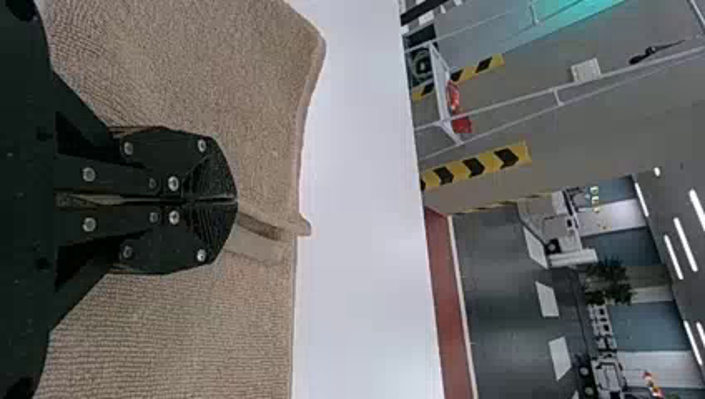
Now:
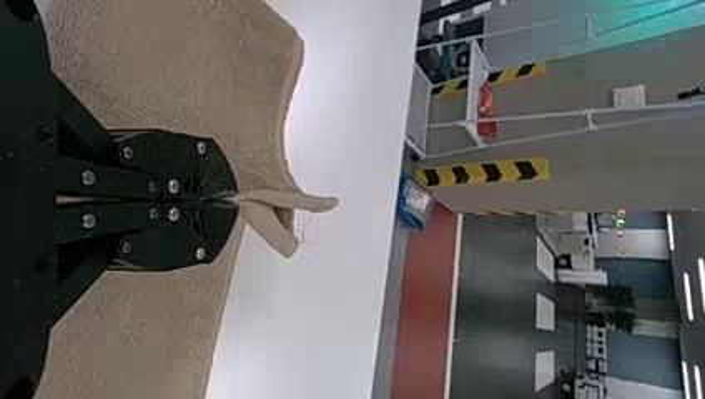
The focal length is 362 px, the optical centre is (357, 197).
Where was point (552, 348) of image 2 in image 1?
[562, 334]
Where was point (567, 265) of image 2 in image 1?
[556, 249]
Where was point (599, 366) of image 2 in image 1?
[608, 343]
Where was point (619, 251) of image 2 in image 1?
[600, 227]
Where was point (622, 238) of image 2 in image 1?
[600, 214]
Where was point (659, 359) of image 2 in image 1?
[662, 325]
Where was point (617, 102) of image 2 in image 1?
[576, 76]
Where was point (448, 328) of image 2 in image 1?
[463, 334]
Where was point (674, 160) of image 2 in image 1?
[642, 120]
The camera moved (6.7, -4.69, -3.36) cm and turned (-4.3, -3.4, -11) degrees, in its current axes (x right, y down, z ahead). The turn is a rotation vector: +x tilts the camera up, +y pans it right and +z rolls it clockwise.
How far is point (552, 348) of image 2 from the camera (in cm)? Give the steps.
In image 1: (562, 334)
Lens distortion: small
With the camera's turn undone = (562, 334) rotated by (4.3, 3.4, 11) degrees = (557, 346)
Parallax in x = 557 − 552 = 5 px, too small to triangulate
Depth ≈ 681.5 cm
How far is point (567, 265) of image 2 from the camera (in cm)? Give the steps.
In image 1: (556, 249)
Lens distortion: small
With the camera's turn undone = (556, 249) rotated by (4.3, 3.4, 11) degrees = (571, 263)
Parallax in x = 571 − 567 = 4 px, too small to triangulate
Depth ≈ 797.1 cm
